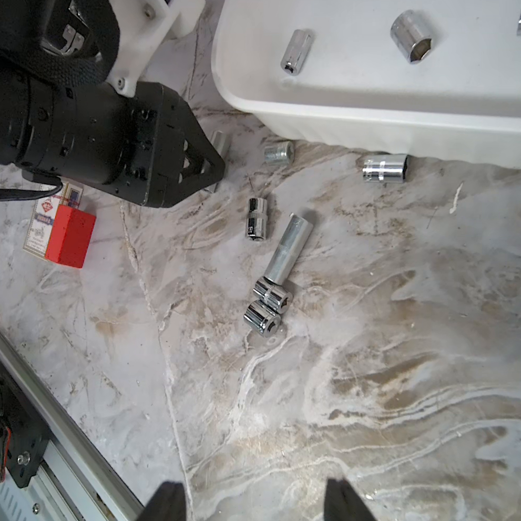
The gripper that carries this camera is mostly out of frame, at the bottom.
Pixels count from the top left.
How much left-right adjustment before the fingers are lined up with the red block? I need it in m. left 0.203 m
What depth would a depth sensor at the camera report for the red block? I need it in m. 0.385 m
